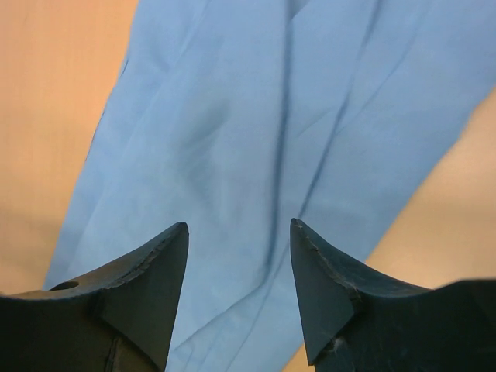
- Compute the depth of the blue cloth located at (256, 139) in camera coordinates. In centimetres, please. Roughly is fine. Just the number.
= 24
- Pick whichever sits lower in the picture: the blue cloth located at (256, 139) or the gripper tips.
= the gripper tips
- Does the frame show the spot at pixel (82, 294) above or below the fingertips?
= below
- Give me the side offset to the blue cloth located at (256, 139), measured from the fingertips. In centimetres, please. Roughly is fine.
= right 1
